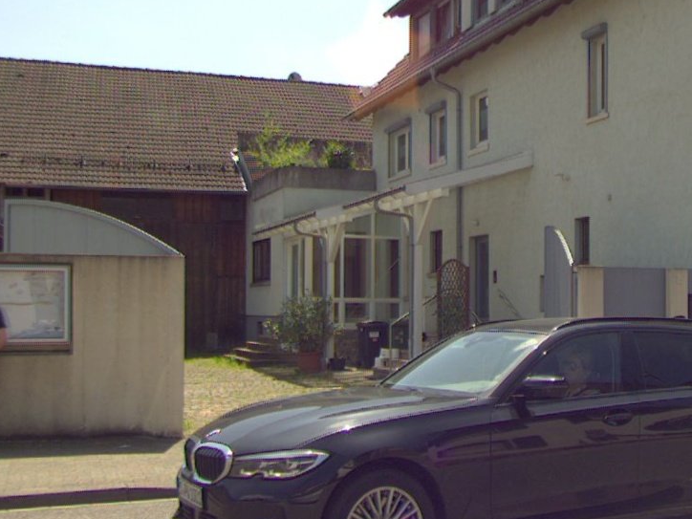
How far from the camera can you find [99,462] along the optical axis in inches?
353

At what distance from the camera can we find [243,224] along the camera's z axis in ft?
96.8

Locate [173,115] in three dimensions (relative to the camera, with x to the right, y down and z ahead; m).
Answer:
(-5.76, -4.69, 32.86)

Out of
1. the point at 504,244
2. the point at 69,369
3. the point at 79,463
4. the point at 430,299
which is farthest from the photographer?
the point at 430,299

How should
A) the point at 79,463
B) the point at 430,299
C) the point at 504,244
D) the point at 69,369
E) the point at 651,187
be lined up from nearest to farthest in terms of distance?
the point at 79,463 < the point at 69,369 < the point at 651,187 < the point at 504,244 < the point at 430,299

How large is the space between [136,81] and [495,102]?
18.9m

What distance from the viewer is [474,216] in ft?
66.5

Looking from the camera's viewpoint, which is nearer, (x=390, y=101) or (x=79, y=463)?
(x=79, y=463)

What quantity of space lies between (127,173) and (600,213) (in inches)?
675

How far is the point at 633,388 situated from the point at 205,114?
28403 mm

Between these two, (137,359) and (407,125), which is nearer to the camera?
(137,359)

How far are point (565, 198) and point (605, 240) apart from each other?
1.53 m

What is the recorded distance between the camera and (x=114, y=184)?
28.1 meters

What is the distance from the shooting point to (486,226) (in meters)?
19.7

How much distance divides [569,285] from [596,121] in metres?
4.36

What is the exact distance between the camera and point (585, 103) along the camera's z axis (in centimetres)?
1631

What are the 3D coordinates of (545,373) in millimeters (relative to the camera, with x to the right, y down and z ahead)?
(1573, 856, 7261)

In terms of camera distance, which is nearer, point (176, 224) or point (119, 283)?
point (119, 283)

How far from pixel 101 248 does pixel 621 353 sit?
7.19 m

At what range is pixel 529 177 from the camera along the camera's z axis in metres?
18.0

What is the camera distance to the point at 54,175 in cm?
2812

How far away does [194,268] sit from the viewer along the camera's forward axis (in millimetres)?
29499

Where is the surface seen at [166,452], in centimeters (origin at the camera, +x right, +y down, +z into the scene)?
(-179, 188, 965)
